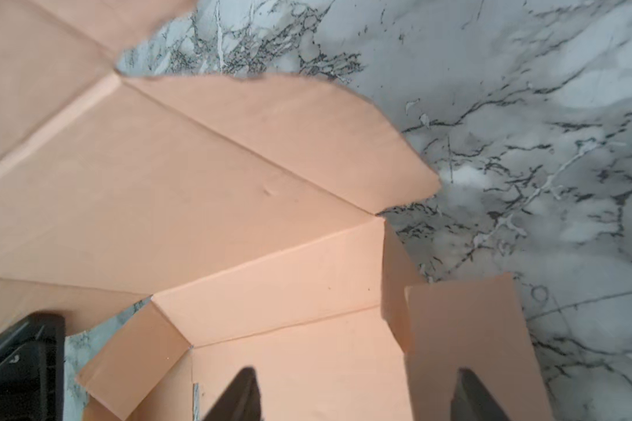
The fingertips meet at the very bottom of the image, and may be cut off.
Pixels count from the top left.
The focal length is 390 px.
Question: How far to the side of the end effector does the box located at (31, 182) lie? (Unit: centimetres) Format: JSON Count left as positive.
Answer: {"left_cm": 8.6}

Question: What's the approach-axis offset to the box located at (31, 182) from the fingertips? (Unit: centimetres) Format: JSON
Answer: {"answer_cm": 2.6}

